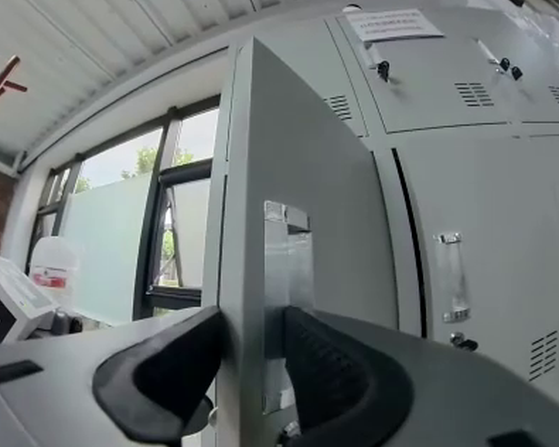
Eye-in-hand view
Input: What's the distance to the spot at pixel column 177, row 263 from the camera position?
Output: 136.7cm
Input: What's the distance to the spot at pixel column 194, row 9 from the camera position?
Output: 100.7cm
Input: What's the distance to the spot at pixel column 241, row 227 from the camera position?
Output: 10.9cm
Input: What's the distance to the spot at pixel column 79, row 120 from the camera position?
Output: 155.3cm
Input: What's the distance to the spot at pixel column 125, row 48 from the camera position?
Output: 114.3cm
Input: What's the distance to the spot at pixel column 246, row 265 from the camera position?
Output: 10.6cm
